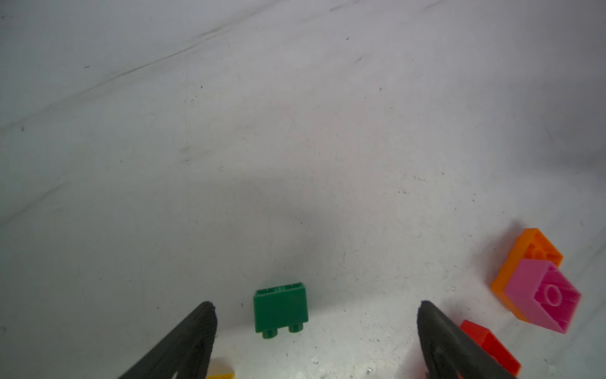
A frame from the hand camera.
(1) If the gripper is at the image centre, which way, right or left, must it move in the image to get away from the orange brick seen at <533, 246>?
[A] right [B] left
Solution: [B] left
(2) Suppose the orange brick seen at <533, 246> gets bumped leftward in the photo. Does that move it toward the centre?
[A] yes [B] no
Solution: [A] yes
